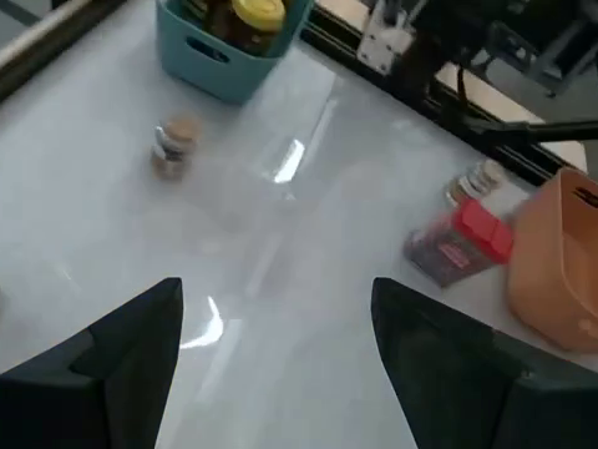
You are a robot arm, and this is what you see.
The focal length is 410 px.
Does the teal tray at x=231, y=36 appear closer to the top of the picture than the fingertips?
yep
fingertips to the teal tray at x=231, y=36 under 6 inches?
nope
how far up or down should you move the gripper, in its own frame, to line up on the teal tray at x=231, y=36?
up: 3.9 inches
